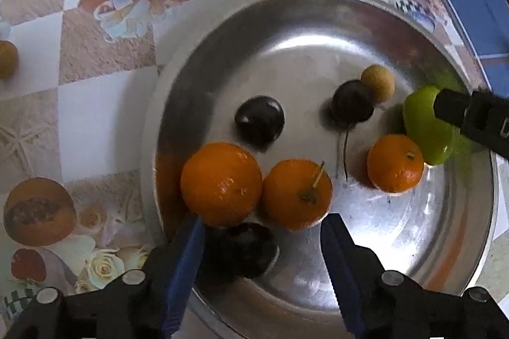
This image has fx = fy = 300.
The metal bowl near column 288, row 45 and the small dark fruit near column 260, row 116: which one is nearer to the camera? The closer one is the small dark fruit.
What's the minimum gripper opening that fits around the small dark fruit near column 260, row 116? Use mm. I'd put it at 27 mm.
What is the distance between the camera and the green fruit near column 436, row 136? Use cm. Close to 16.6 cm.
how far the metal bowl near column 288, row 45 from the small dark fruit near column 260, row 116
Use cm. Around 6.1 cm.
